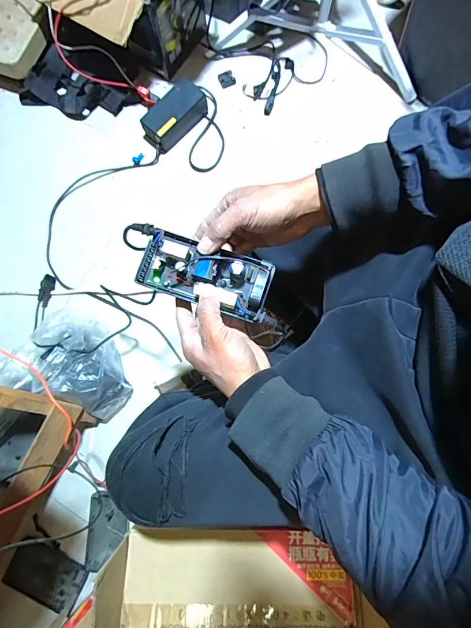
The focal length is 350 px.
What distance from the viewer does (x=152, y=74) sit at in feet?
3.03

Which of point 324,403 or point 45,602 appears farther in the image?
point 45,602

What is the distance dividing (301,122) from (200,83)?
0.28 metres

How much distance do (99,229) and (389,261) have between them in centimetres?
72.9

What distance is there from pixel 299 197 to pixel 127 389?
0.59 metres

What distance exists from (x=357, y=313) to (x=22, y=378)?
0.68m

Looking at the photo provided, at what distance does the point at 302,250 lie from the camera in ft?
1.73

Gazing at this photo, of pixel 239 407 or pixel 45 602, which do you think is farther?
pixel 45 602

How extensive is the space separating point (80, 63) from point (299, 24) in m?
0.57

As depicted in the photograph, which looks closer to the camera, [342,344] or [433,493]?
[433,493]

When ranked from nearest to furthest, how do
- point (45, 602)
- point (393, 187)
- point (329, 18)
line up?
1. point (393, 187)
2. point (45, 602)
3. point (329, 18)

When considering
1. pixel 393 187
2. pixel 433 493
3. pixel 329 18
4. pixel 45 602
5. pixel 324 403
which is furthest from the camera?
pixel 329 18

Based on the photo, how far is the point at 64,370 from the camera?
28.97 inches

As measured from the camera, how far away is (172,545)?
1.615 ft

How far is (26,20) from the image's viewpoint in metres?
0.86

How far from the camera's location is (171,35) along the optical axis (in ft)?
2.81

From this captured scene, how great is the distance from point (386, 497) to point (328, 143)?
864mm

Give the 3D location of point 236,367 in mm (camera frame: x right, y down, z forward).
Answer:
(1, 54, 361)

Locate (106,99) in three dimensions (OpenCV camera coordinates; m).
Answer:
(-0.331, -0.550, 0.907)

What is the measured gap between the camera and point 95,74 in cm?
88.9

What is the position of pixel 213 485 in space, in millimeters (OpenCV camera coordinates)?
(-23, 186, 384)

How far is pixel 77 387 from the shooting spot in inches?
27.82

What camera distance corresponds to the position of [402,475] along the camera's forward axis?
0.31m
